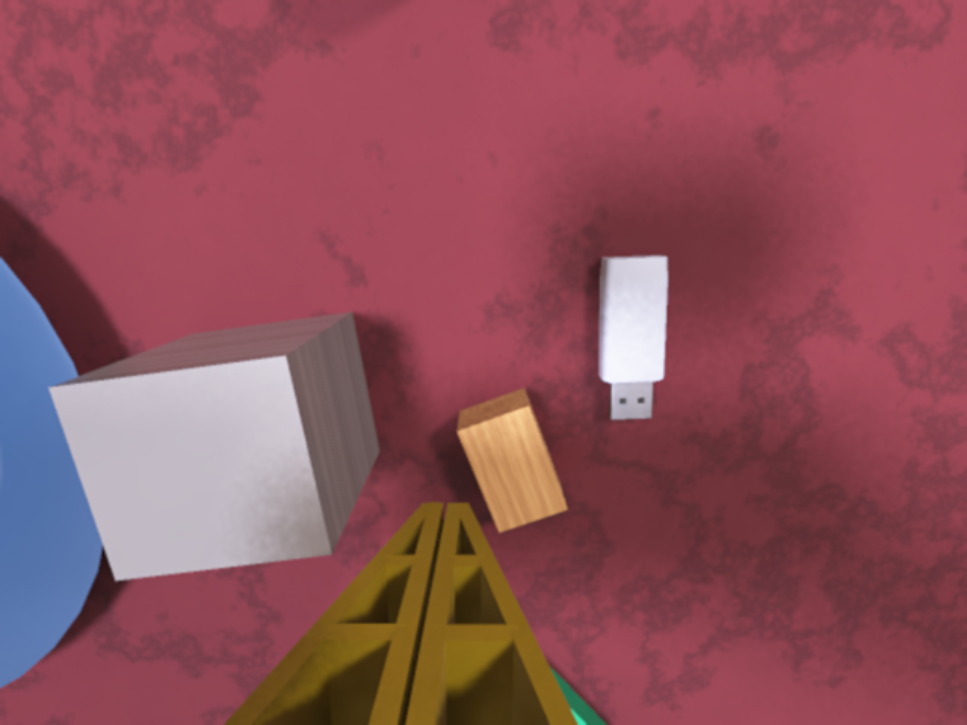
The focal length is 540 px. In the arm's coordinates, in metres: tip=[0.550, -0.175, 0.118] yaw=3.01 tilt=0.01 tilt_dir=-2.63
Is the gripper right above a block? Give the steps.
Block: at (511, 461)
Where the gripper would land: (456, 441)
Offset right in the picture ~ 0.016 m
Offset up in the picture ~ 0.000 m
Picture right, in the arm's axes = (cos(yaw), sin(yaw)) = (cos(3.01), sin(3.01)) = (-0.991, 0.131)
Picture up, in the arm's axes = (-sin(yaw), cos(yaw)) = (-0.131, -0.991)
Move = offset right * picture right + offset up * picture up = 0.016 * (-0.991, 0.131) + 0.000 * (-0.131, -0.991) = (-0.016, 0.002) m
New position = tip + move = (0.550, -0.175) + (-0.016, 0.002) = (0.534, -0.173) m
Length of the move = sqrt((-0.016)**2 + 0.002**2) = 0.016 m
Lined up (within 0.02 m)? 0.016 < 0.02, so yes
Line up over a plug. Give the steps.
Plug: at (632, 331)
Where the gripper would land: (456, 441)
Offset right in the picture ~ 0.050 m
Offset up in the picture ~ 0.036 m
Picture right, in the arm's axes = (cos(yaw), sin(yaw)) = (cos(3.01), sin(3.01)) = (-0.991, 0.131)
Picture up, in the arm's axes = (-sin(yaw), cos(yaw)) = (-0.131, -0.991)
Move = offset right * picture right + offset up * picture up = 0.050 * (-0.991, 0.131) + 0.036 * (-0.131, -0.991) = (-0.054, -0.029) m
New position = tip + move = (0.550, -0.175) + (-0.054, -0.029) = (0.496, -0.204) m
Length of the move = sqrt((-0.054)**2 + (-0.029)**2) = 0.061 m
Lined up to begin with (within 0.02 m)? 0.061 >= 0.02, so no
